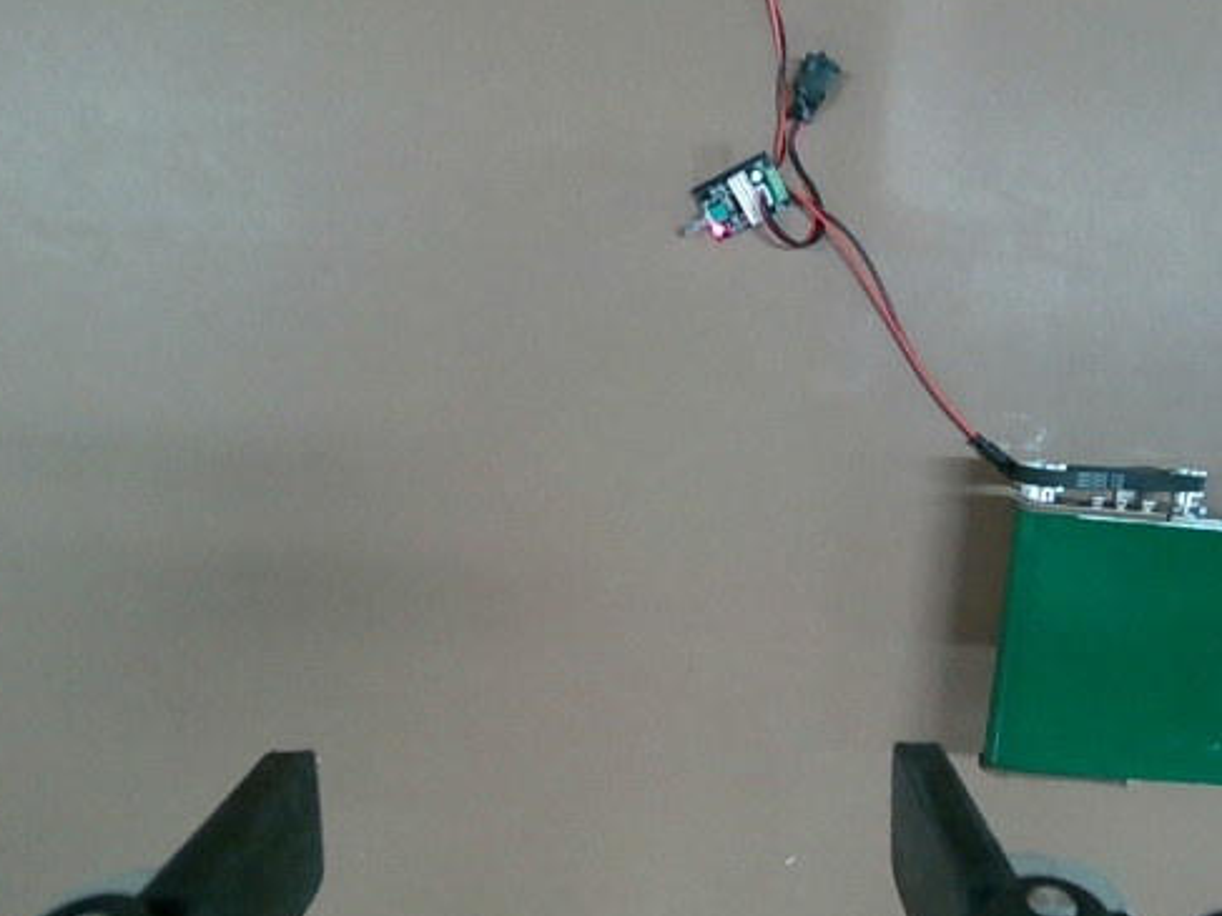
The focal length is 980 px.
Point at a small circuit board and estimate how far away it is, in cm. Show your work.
Pixel: (746, 191)
Edge pixels: (685, 226), (781, 178)
Span in the image = sqrt((781 - 685)**2 + (226 - 178)**2) = 107 px
Physical span ~ 6.3 cm
Depth = focal length * physical span / span in the image = 980 * 6.3 / 107 = 57.7 cm
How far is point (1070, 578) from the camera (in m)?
0.54
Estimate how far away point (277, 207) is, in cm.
57.3
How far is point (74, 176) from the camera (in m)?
0.57
